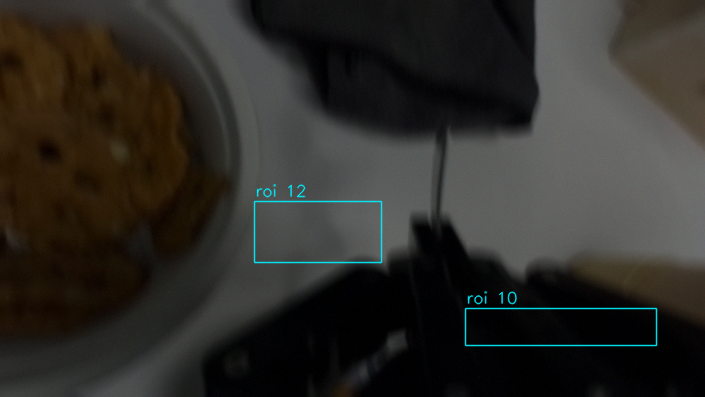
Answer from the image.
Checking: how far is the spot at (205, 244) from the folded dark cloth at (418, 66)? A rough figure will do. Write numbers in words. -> thirteen centimetres
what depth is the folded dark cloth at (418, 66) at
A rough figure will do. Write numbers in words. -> twenty-one centimetres
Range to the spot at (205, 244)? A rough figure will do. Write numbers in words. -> fifteen centimetres
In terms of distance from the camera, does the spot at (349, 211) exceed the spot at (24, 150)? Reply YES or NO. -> YES
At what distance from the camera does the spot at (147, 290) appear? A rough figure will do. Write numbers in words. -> fifteen centimetres
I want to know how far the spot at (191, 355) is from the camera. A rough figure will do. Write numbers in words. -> nineteen centimetres
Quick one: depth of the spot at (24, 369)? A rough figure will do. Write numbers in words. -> thirteen centimetres
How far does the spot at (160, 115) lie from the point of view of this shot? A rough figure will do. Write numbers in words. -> seventeen centimetres
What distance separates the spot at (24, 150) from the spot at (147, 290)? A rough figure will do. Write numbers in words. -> six centimetres
